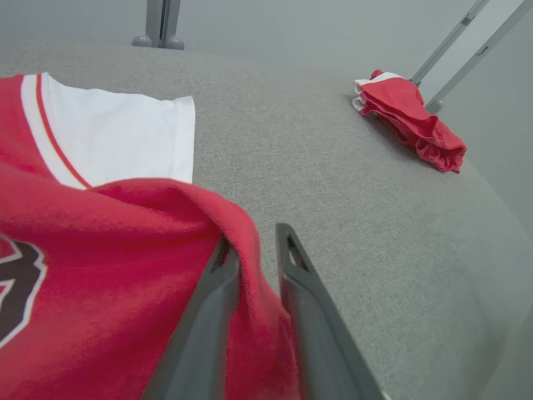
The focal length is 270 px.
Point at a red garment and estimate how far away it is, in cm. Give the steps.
Pixel: (392, 99)
Endpoints: (366, 83), (463, 155)
Size in the image = √((463 - 366)² + (155 - 83)²) = 121 px
Physical size ≈ 17.4 cm
Distance from the camera = focal length × physical size / size in the image = 270 × 17.4 / 121 = 38.8 cm
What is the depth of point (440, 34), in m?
0.962
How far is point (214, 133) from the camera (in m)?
0.253
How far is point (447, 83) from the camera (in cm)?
107.6
